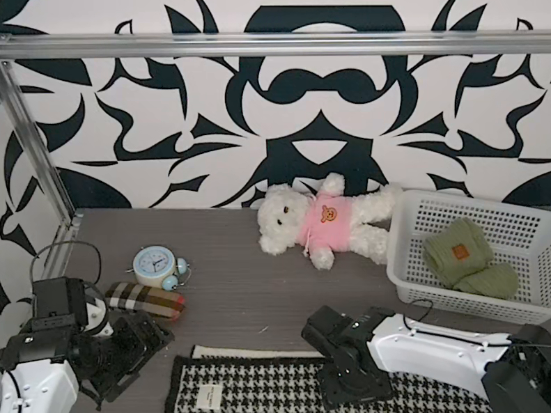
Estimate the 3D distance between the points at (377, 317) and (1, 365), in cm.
44.2
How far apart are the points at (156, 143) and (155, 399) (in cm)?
53.5
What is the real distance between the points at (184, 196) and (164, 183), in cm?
5.8
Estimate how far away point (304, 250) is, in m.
1.115
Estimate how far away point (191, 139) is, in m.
1.116
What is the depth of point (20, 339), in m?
0.576
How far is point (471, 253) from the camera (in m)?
1.045
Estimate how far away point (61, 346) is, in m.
0.563
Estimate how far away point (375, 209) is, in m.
1.110
